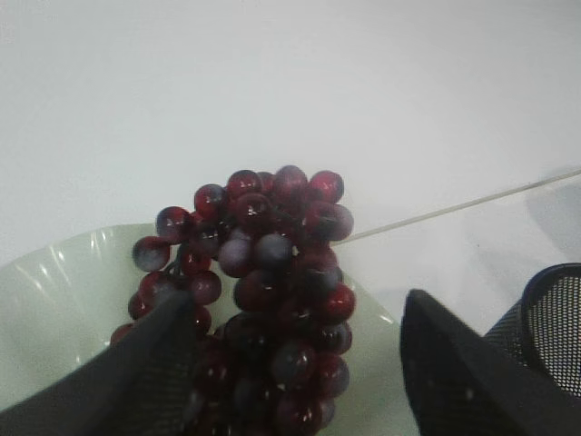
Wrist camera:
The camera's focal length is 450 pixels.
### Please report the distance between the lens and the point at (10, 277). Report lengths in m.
0.202

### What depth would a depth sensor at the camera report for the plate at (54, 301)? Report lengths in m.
0.216

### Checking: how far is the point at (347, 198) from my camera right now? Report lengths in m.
0.344

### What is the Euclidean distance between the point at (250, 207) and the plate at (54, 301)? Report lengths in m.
0.105

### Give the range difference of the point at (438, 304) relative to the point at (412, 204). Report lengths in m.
-0.242

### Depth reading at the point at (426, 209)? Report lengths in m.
0.348

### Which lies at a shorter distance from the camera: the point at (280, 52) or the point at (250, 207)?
point at (250, 207)

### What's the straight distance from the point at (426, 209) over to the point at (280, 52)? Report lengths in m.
0.234

